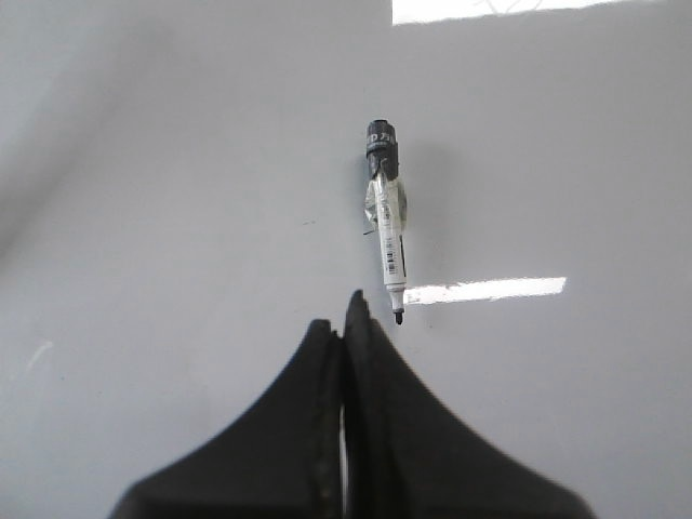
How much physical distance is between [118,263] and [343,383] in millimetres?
307

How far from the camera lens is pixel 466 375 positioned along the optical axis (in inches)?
13.79

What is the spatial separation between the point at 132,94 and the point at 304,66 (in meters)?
0.130

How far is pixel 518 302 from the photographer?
1.177 ft

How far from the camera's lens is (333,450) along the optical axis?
0.248 feet

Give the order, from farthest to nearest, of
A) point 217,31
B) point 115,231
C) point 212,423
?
point 217,31 → point 115,231 → point 212,423

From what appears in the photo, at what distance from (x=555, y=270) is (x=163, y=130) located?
29.6 cm

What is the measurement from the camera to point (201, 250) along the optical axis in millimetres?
373

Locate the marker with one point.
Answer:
(386,216)

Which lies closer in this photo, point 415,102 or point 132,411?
point 132,411

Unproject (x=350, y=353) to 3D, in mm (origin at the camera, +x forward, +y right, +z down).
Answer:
(111, 1, 25)

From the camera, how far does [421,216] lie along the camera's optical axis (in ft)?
1.223

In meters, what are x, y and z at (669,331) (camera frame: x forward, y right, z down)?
(0.352, 0.212, 0.063)

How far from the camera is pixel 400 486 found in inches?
2.46

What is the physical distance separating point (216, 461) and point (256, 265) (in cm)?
31.0

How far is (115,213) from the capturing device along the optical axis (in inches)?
14.98

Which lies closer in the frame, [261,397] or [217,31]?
[261,397]

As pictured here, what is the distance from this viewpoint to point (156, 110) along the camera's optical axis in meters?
0.395
